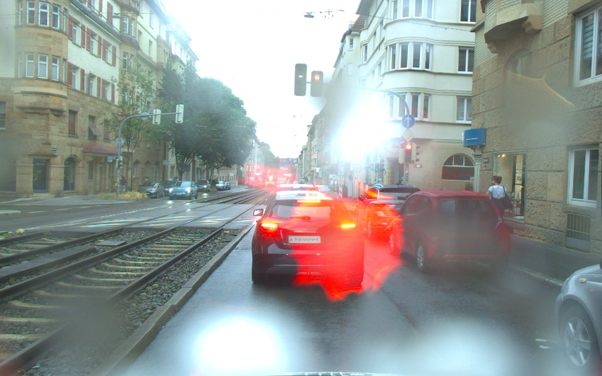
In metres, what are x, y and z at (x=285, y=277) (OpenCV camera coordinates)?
(-0.31, 1.33, 7.62)

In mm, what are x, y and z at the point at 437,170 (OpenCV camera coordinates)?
(8972, -927, 34515)

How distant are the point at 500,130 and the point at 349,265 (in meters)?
11.4

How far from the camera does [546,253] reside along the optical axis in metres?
11.2

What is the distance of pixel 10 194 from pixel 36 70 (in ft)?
26.3

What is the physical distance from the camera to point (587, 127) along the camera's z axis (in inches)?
468

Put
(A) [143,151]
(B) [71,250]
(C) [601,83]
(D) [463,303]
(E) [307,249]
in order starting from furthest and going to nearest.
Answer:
(A) [143,151] → (C) [601,83] → (B) [71,250] → (D) [463,303] → (E) [307,249]

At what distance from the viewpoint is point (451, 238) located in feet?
29.7

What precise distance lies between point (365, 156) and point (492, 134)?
96.0 ft

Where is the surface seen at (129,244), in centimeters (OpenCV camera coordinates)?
(-412, 133, 1185)

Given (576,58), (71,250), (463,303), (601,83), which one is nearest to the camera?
(463,303)

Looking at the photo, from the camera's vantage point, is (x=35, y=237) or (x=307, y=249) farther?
(x=35, y=237)

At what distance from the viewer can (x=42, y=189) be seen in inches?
1377

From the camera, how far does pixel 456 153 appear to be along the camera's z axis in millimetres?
34780

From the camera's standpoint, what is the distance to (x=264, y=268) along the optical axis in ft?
24.5

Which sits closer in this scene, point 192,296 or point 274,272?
point 192,296

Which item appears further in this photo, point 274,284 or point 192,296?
point 274,284

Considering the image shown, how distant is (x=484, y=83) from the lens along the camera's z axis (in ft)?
60.6

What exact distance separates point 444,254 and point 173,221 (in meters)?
12.1

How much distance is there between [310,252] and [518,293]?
3.12 meters

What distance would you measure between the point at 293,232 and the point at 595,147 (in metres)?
8.34

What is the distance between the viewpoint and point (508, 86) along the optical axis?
16.7m

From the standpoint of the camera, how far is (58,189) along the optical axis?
3524cm
